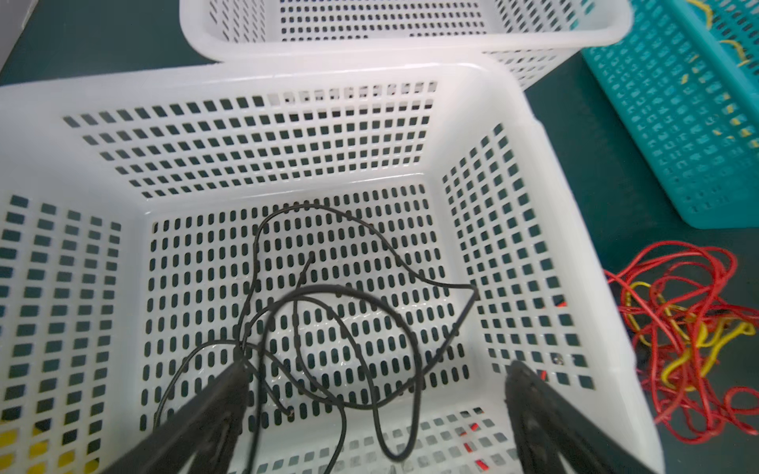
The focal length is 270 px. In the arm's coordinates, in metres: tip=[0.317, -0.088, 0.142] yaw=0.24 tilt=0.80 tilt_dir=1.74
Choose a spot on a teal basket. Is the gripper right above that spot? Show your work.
Teal basket: at (678, 76)
Going straight down, the gripper lands at: (360, 350)
Offset right in the image ≈ 0.287 m
Offset up in the image ≈ 0.219 m
Image right, in the arm's axes = (cos(yaw), sin(yaw)) = (cos(0.24), sin(0.24)) = (0.971, 0.238)
Image up, in the arm's axes = (-sin(yaw), cos(yaw)) = (-0.238, 0.971)
Move = offset right · image right + offset up · image up = 0.287 · (0.971, 0.238) + 0.219 · (-0.238, 0.971) = (0.227, 0.281) m
Goal = tip + move = (0.317, -0.088) + (0.227, 0.281) = (0.544, 0.193) m
Distance to move = √(0.227² + 0.281²) = 0.361 m
Lined up (within 0.02 m)? 0.361 ≥ 0.02, so no
